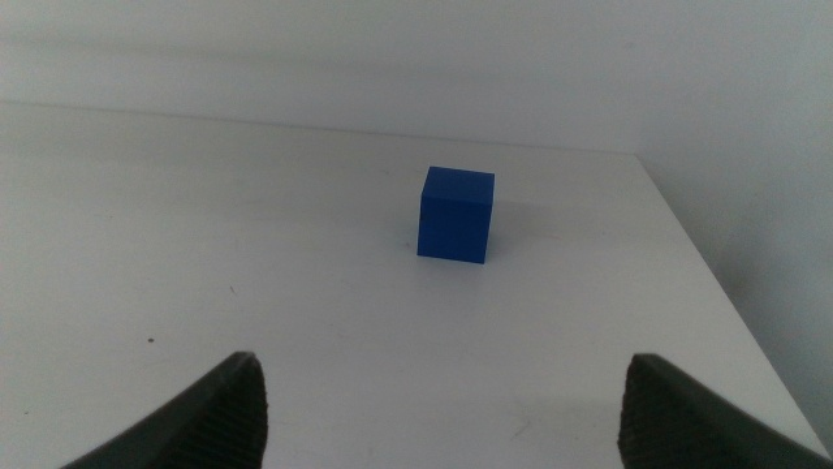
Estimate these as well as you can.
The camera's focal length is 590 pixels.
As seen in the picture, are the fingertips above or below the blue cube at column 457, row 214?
Below
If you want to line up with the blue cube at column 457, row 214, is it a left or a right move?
Right
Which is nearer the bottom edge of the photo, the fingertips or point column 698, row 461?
Point column 698, row 461
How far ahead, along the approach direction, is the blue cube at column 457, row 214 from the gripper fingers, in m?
0.300 metres
